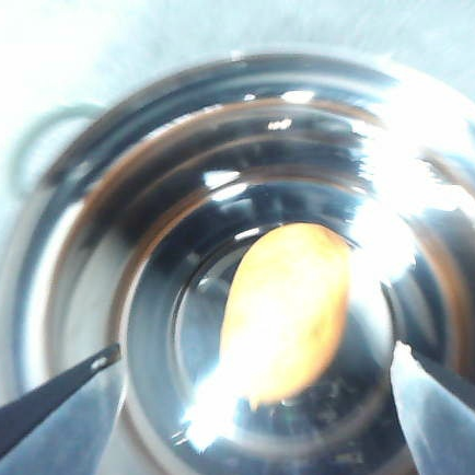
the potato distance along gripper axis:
8.4 centimetres
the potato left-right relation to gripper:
right
